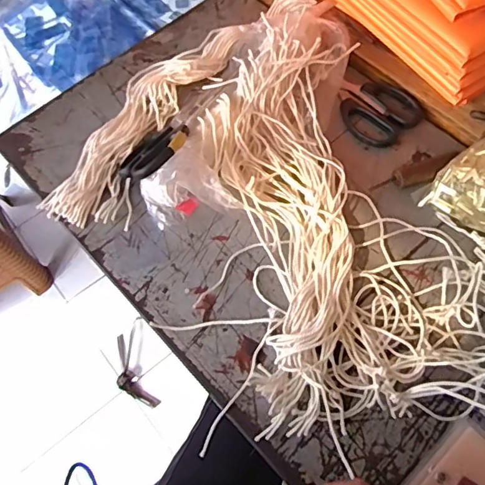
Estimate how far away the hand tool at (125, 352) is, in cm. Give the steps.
Edge pixels: (135, 318), (154, 408)
Actual size across the view: about 23.8 cm
Apparent size = sqrt((154 - 135)^2 + (408 - 318)^2) = 92 px
Focal length: about 500 px
Depth = focal length * actual size / apparent size = 500 * 23.8 / 92 = 129.3 cm
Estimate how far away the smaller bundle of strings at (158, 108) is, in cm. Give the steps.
Edge pixels: (233, 25), (77, 227)
Actual size across the view: about 27.2 cm
Apparent size = sqrt((233 - 77)^2 + (227 - 25)^2) = 255 px
Depth = focal length * actual size / apparent size = 500 * 27.2 / 255 = 53.3 cm
